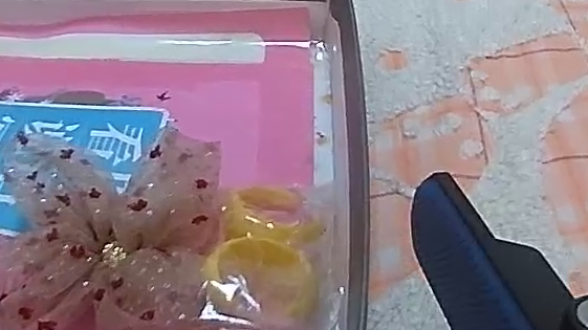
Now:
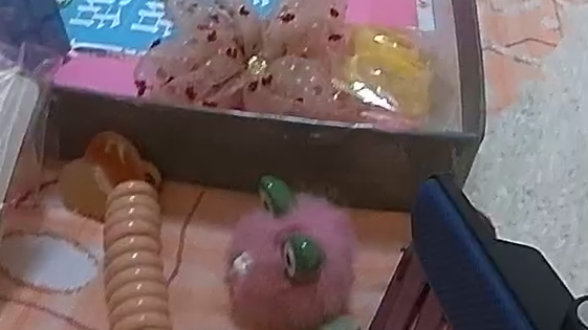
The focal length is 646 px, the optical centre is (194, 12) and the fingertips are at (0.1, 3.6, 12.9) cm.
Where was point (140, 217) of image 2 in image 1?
out of view
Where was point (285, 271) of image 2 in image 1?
out of view
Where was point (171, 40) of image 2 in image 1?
[8, 238]
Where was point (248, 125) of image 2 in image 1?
out of view
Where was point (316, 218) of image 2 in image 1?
out of view
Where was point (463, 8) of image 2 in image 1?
[357, 162]
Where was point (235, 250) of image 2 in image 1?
out of view
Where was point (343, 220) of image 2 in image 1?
out of view
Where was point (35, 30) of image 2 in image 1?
out of view
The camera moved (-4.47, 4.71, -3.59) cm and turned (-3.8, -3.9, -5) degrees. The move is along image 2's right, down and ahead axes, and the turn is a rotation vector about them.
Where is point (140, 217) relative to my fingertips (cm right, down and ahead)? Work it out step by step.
Same point in image 1: out of view, so can't triangulate
Depth by eye ≈ 19.3 cm
Right of the camera ≈ -1.7 cm
Down from the camera ≈ 6.4 cm
Offset = (right, down, depth) - fingertips = (-1.7, 6.4, 19.3) - (0.1, 3.6, 12.9) = (-1.8, 2.8, 6.4) cm
Is that point where the fingertips would close? no
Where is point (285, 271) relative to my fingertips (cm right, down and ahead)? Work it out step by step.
Same point in image 1: out of view, so can't triangulate
Depth by eye ≈ 16.1 cm
Right of the camera ≈ 2.4 cm
Down from the camera ≈ 6.9 cm
Offset = (right, down, depth) - fingertips = (2.4, 6.9, 16.1) - (0.1, 3.6, 12.9) = (2.3, 3.3, 3.2) cm
Is that point where the fingertips would close? no
